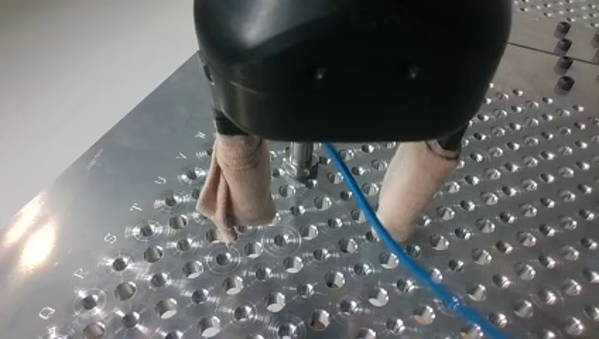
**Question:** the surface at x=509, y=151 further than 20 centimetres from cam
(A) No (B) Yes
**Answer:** B

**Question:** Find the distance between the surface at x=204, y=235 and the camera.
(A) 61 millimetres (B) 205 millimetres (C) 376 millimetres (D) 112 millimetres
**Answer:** B

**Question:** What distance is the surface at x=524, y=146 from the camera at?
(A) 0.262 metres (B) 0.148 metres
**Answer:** A

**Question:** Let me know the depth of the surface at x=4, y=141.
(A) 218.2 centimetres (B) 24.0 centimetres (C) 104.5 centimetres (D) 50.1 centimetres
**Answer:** B

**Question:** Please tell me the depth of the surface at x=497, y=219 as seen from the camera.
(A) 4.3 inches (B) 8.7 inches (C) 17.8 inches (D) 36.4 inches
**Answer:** B

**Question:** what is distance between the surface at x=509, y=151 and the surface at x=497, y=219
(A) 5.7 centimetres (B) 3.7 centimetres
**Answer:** A

